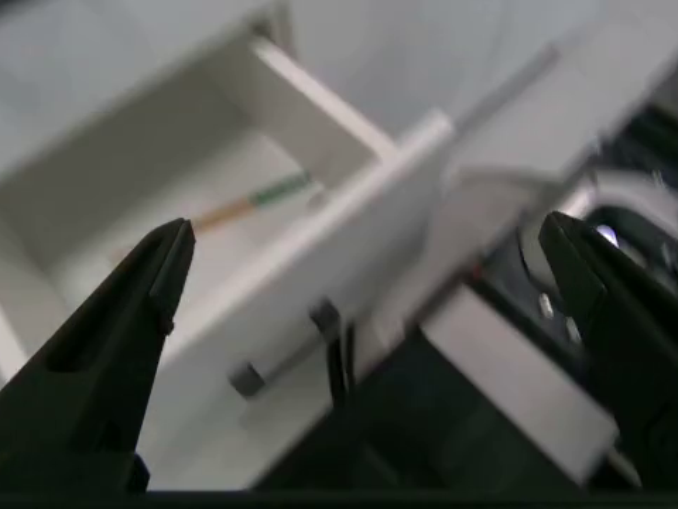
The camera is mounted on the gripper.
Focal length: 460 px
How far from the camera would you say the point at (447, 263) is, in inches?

25.6 inches

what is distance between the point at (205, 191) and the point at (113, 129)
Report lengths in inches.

5.6 inches

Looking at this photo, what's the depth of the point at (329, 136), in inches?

16.9 inches

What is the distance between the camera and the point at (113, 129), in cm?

54.3 centimeters

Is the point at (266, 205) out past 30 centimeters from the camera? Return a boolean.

true

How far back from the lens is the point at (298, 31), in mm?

413 millimeters

